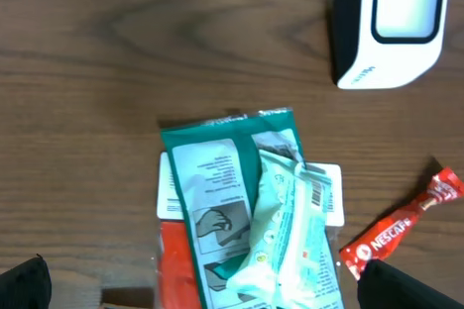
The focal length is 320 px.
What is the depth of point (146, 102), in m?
0.358
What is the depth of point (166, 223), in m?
0.328
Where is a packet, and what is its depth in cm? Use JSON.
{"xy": [377, 242], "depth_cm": 35.2}
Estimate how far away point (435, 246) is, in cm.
37.0
